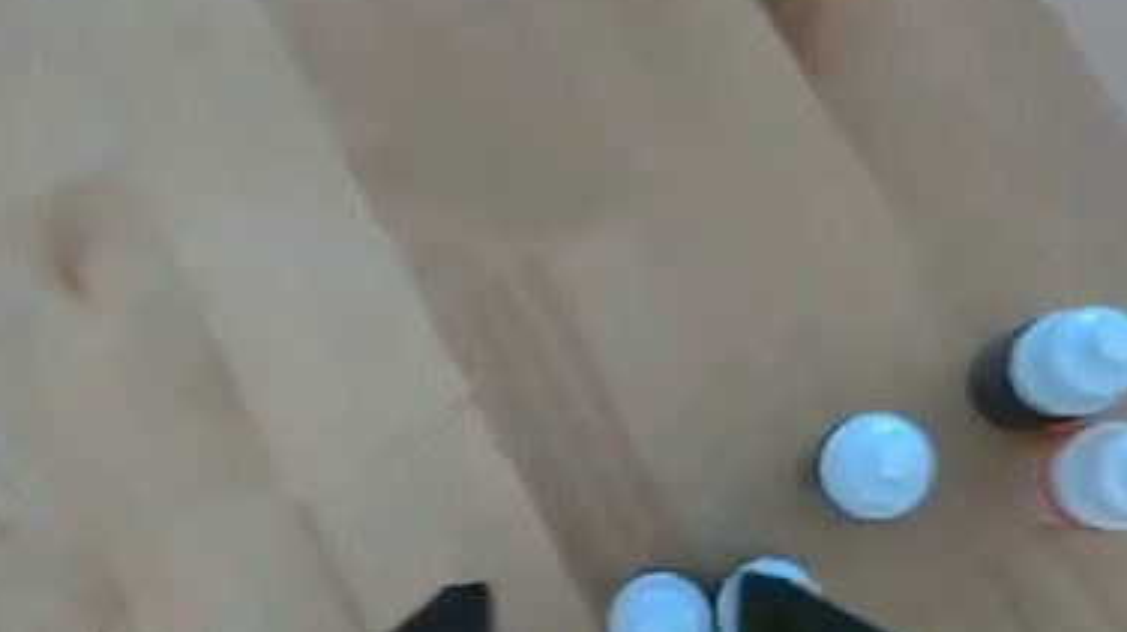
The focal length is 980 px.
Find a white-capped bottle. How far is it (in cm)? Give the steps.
Pixel: (1059, 372)
Edges: (1044, 314), (1074, 421)
Apparent size = √((1074 - 1044)² + (421 - 314)²) = 111 px
True size ≈ 1.8 cm
Distance from the camera = focal length · true size / apparent size = 980 · 1.8 / 111 = 15.9 cm
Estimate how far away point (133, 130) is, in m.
0.233
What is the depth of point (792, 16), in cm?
20.3
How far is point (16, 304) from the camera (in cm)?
23.5
